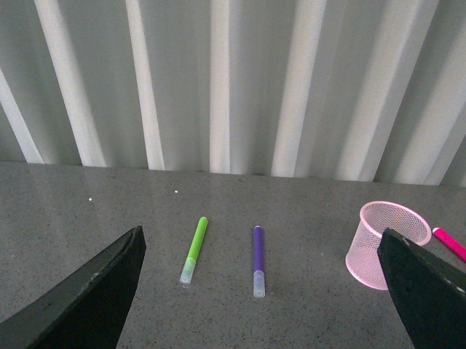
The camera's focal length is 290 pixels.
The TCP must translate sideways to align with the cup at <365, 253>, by 17.7 cm right.
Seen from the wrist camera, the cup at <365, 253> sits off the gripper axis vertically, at 22.3 cm down.
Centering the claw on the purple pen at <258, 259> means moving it 3.2 cm right and 26.4 cm down.
